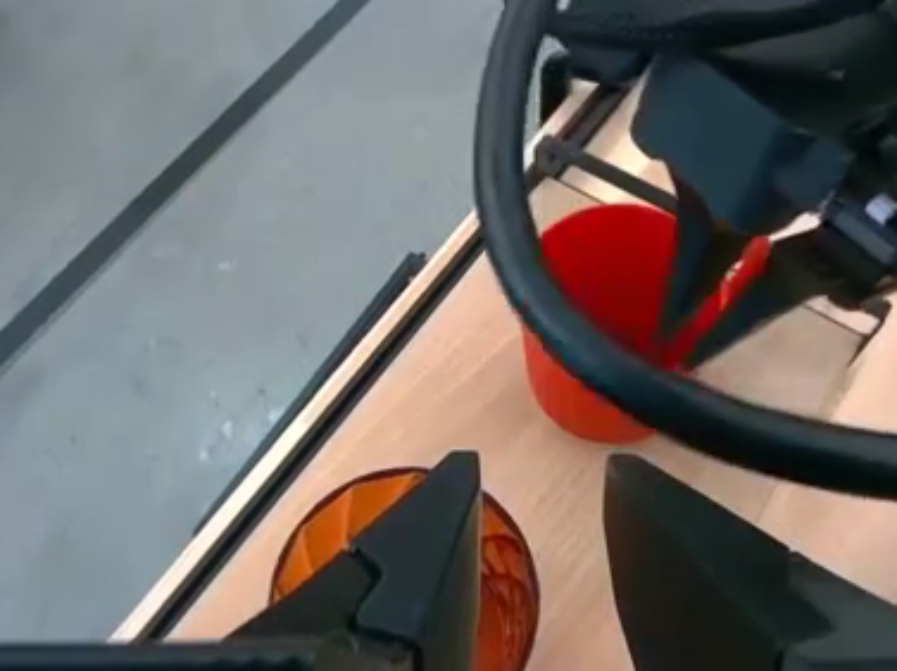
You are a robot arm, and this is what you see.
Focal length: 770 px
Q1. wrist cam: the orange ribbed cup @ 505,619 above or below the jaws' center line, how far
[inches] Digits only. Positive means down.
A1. 4.7

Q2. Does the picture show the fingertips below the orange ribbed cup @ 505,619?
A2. no

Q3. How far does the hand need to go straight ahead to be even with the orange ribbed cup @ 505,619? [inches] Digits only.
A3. 4.7

